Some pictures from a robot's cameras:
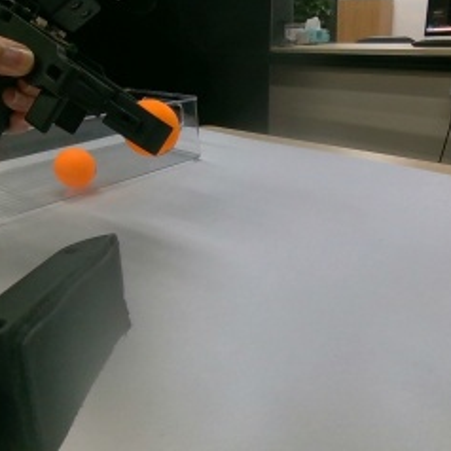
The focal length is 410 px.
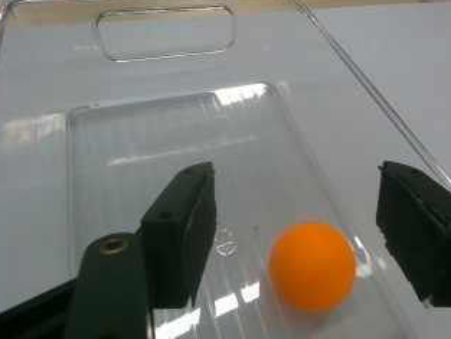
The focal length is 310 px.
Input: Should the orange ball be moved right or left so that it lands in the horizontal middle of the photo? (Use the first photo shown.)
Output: Right.
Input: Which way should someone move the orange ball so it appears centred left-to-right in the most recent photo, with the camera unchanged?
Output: Left.
